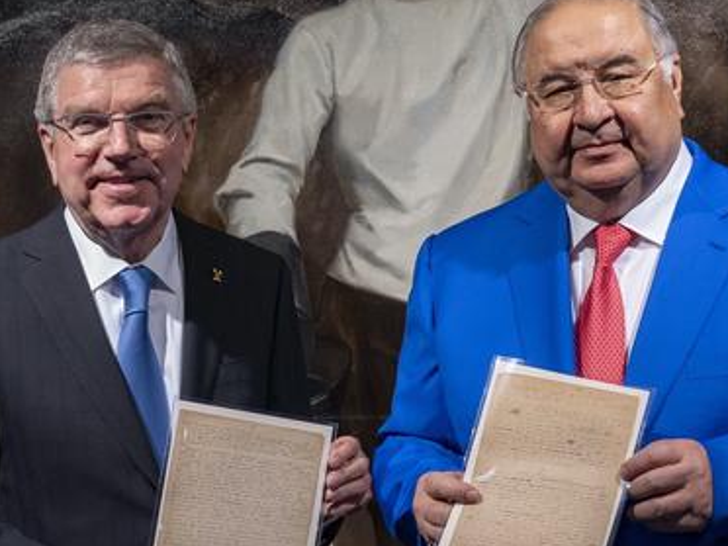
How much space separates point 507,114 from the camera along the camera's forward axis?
13.4ft

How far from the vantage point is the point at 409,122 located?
13.5 ft

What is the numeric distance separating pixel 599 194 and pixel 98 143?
0.93 m

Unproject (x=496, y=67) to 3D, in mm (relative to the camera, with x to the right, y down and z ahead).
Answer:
(375, -583, 4099)

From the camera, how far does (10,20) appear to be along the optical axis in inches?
163

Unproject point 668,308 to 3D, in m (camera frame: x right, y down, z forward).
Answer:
(0.51, 0.06, 2.42)

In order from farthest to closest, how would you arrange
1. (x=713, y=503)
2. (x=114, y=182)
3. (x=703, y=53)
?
1. (x=703, y=53)
2. (x=114, y=182)
3. (x=713, y=503)

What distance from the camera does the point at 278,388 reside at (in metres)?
2.91

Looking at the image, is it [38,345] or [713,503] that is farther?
[38,345]

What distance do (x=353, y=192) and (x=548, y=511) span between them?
191 cm

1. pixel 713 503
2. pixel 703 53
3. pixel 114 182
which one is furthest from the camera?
pixel 703 53

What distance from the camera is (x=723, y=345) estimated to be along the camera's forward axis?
2403 mm

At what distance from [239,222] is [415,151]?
1.77 feet

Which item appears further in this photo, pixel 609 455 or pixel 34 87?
pixel 34 87

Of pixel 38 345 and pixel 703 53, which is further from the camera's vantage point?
pixel 703 53

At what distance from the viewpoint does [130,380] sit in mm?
2771

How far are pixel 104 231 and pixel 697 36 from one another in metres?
2.02

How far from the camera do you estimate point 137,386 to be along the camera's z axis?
9.10 ft

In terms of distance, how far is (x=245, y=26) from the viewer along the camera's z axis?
4.11 meters

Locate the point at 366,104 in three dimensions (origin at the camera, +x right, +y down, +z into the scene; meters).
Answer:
(0.01, -0.48, 4.11)

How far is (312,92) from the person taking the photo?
163 inches

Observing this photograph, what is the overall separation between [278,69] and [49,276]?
146cm

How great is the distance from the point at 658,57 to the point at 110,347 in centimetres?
116
